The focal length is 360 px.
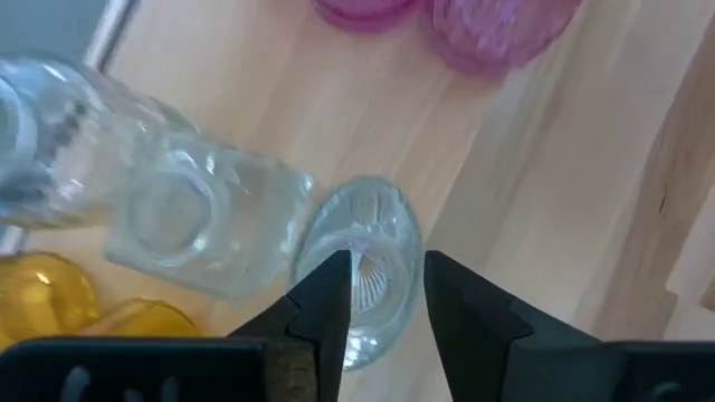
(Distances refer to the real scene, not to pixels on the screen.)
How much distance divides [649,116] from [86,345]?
0.971ft

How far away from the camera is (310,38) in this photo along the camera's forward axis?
191 mm

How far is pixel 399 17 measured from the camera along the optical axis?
0.182 metres

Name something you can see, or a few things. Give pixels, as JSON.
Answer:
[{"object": "clear vase", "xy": [360, 268]}]

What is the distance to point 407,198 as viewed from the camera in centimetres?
18.9

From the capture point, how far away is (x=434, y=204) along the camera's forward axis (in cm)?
19.0

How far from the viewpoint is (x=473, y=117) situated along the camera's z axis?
0.188 m

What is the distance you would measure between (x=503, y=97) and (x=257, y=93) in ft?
0.500

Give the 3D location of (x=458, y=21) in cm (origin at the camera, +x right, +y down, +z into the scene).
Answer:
(4.3, -7.9, 15.5)

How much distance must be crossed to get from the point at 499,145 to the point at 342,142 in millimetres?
107

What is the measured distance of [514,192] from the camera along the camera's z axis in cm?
23.1

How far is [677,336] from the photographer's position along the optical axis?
22.8 cm

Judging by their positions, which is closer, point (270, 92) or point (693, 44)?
point (270, 92)

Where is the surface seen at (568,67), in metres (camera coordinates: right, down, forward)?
(0.134, -0.088, 0.231)

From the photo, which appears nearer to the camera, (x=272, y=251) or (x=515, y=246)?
(x=272, y=251)

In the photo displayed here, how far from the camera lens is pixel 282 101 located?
7.53 inches

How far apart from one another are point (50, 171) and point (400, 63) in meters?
0.154

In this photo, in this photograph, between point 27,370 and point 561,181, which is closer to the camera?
point 27,370
